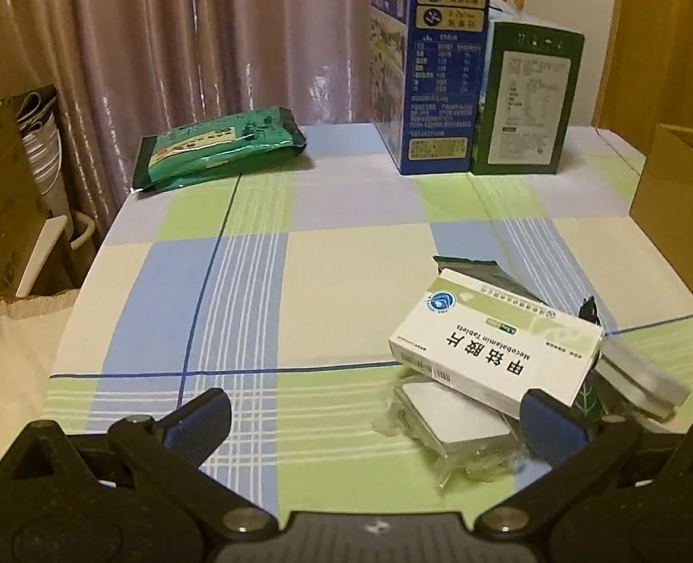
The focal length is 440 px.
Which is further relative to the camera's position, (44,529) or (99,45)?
(99,45)

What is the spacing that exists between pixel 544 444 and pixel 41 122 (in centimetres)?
144.2

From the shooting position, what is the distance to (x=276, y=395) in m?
0.304

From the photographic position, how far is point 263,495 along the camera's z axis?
0.246 meters

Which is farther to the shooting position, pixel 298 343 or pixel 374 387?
pixel 298 343

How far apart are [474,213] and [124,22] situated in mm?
1309

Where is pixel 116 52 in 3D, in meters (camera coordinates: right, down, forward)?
(-0.762, -0.742, 1.164)

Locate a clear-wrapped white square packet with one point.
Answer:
(455, 432)

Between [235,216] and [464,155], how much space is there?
28.8 centimetres

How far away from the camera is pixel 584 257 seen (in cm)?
41.4

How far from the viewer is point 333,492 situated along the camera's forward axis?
0.248 meters

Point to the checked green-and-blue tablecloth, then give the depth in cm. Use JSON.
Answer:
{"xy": [321, 274], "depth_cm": 39.9}

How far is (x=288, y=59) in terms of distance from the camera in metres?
1.308

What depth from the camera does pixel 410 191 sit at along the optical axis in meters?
0.505

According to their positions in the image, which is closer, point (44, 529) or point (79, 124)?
point (44, 529)

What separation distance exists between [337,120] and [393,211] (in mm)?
1089

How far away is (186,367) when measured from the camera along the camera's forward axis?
0.320 m

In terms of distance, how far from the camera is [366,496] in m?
0.245

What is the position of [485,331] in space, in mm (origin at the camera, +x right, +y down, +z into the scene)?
(86, 31, 265)
